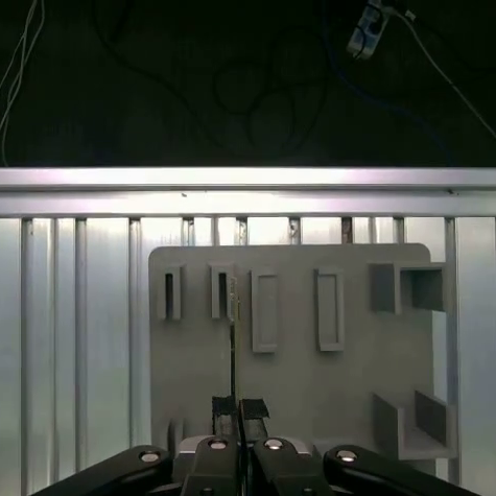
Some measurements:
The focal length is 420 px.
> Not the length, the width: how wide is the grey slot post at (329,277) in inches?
0.7
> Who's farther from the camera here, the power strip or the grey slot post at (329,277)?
power strip
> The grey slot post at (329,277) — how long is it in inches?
2.3
